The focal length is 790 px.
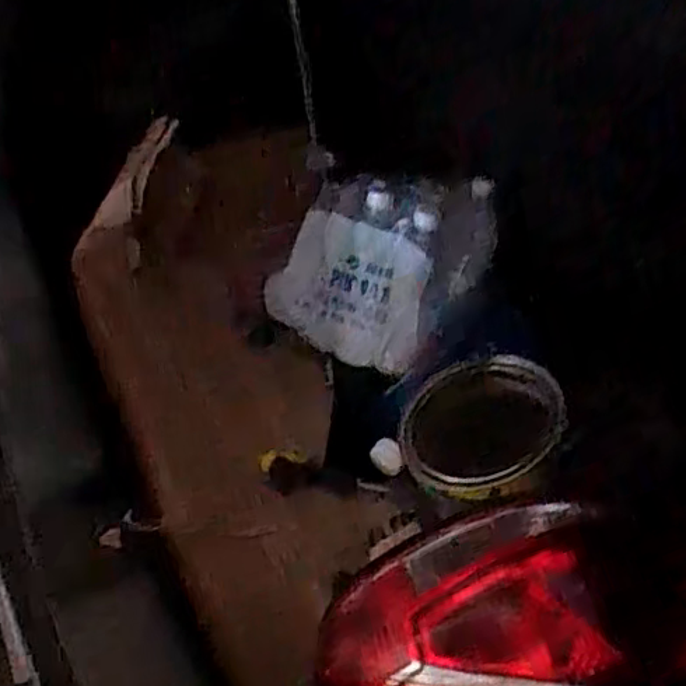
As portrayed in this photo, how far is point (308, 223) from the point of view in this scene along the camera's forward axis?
104.1 centimetres

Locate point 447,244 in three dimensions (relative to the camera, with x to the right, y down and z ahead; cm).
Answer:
(12.4, -11.7, 93.2)

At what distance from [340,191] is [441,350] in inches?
9.42

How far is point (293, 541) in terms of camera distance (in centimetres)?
84.6

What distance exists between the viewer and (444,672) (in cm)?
59.9

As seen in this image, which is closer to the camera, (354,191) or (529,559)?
(529,559)

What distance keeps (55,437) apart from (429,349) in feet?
1.639

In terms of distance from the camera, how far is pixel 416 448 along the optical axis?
33.98 inches

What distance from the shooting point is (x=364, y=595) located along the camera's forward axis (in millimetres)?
671

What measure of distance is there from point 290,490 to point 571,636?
34.9cm

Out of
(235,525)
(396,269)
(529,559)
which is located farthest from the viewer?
(396,269)

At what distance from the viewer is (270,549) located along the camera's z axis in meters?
0.841

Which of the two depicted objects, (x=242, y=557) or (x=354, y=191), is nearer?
(x=242, y=557)

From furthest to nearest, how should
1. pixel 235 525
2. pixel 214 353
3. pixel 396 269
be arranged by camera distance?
pixel 214 353, pixel 396 269, pixel 235 525

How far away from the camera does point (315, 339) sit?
1018mm

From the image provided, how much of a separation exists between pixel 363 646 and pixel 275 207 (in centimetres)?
70.2

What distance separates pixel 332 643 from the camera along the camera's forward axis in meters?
0.650

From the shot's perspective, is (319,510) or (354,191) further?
(354,191)

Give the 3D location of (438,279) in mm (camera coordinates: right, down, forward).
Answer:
(116, -77, 951)

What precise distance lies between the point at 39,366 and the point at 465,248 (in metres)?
0.566

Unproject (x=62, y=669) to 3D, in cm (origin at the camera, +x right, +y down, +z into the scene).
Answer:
(-24.4, 28.4, 67.7)

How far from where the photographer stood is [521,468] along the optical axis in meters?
0.691

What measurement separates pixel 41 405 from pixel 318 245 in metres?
0.417
